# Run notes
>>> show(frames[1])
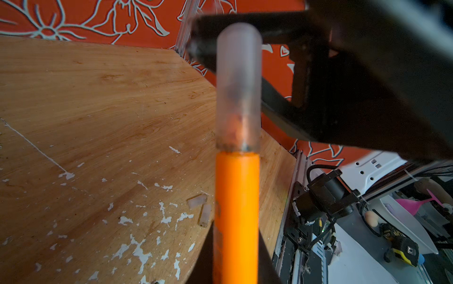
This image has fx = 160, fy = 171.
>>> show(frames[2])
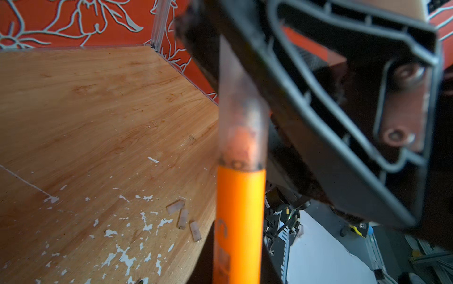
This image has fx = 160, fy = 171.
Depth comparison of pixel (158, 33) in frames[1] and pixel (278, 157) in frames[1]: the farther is pixel (158, 33) in frames[1].
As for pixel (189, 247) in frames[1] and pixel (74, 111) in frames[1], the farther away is pixel (74, 111) in frames[1].
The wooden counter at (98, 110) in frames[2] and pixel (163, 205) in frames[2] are 0.282 m apart.
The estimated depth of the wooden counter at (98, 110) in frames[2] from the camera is 0.404 m.
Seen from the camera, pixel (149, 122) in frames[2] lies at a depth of 0.462 m.
